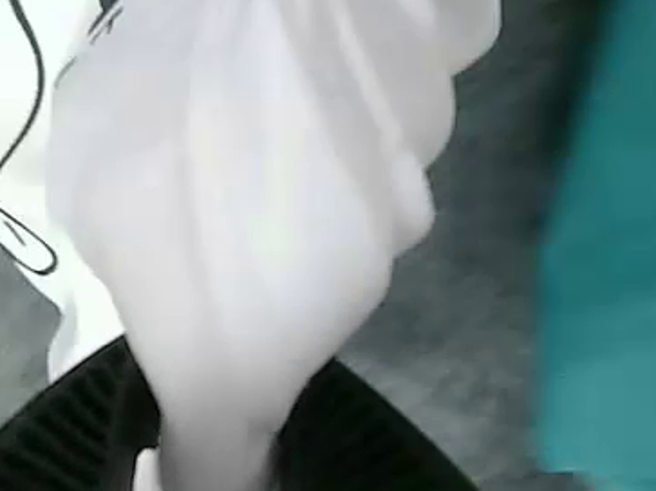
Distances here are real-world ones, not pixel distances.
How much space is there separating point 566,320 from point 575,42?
0.234 ft

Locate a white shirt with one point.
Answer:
(257, 170)

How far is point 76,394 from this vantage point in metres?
0.108

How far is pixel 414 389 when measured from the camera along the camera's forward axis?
0.244 meters

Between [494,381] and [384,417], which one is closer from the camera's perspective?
[384,417]

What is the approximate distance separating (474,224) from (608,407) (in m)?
0.063

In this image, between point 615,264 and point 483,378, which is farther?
point 483,378

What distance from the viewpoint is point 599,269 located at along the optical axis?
18.7 cm

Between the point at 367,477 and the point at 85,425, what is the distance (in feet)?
0.119

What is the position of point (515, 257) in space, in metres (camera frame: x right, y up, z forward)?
(0.051, -0.003, 0.229)

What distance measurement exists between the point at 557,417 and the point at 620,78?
0.077 meters

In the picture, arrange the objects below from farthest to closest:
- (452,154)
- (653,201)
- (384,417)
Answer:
(452,154) → (653,201) → (384,417)

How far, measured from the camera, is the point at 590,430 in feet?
0.608

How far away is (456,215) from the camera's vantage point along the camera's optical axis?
0.226 metres

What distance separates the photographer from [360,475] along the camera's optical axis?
0.326ft

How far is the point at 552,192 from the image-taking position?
223 millimetres

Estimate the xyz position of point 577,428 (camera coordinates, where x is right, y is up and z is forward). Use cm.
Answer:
(5.5, -4.0, 18.7)

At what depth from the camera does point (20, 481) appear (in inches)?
3.65
